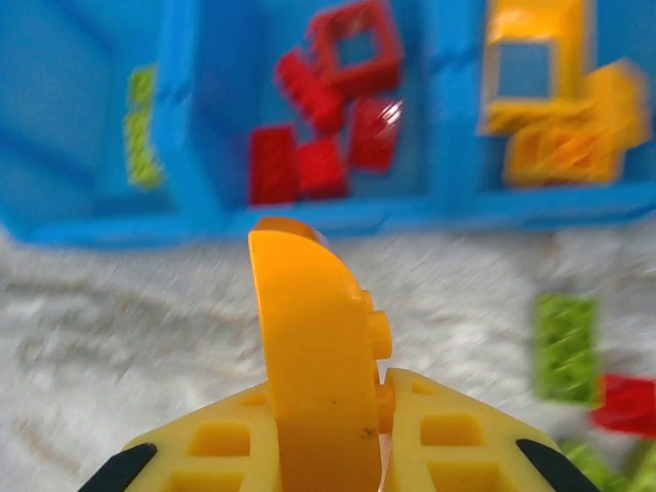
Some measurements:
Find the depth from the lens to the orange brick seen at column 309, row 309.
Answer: 69 mm.
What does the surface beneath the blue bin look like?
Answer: Mottled whitish-grey surface
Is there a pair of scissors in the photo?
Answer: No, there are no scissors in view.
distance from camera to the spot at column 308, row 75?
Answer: 299 mm.
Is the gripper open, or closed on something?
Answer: Closed on an orange piece
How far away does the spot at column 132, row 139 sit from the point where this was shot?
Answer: 330 mm.
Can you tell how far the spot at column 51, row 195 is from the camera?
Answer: 302 mm.
